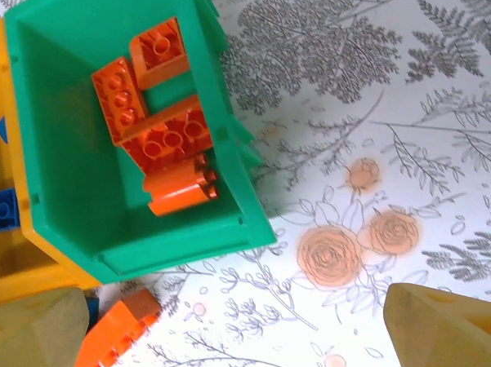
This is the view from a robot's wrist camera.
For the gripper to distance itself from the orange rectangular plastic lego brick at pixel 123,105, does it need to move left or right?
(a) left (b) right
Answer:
b
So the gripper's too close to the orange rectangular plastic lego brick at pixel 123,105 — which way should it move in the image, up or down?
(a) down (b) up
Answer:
a
